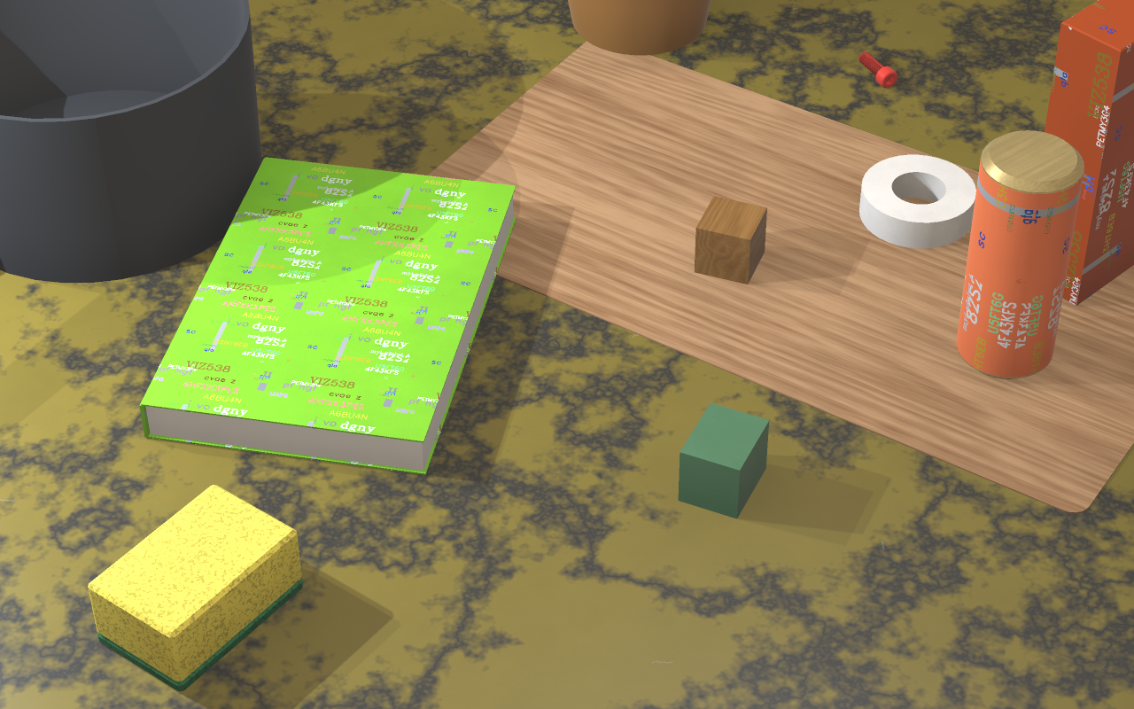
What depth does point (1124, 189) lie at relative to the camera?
130.2 centimetres

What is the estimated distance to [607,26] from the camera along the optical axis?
1517mm

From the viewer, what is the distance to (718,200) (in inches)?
53.38

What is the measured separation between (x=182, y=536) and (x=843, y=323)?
40.1 cm

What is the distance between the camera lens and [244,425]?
123.6 cm

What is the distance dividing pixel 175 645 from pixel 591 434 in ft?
0.878

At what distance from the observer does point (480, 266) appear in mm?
1325

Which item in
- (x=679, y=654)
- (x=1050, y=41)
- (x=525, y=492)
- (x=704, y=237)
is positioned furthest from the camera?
(x=1050, y=41)

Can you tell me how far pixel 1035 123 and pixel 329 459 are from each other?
518 millimetres

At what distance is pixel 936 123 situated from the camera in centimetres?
147.0

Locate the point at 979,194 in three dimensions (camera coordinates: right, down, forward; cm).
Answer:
(21.5, -8.3, 122.6)

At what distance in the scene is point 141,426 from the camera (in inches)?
49.68

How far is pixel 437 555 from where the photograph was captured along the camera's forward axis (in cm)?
118.7

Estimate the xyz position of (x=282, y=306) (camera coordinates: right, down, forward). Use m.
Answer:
(-0.157, -0.027, 1.299)

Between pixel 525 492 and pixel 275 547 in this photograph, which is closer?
pixel 275 547

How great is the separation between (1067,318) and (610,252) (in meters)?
0.264

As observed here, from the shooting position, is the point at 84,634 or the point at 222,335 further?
the point at 222,335
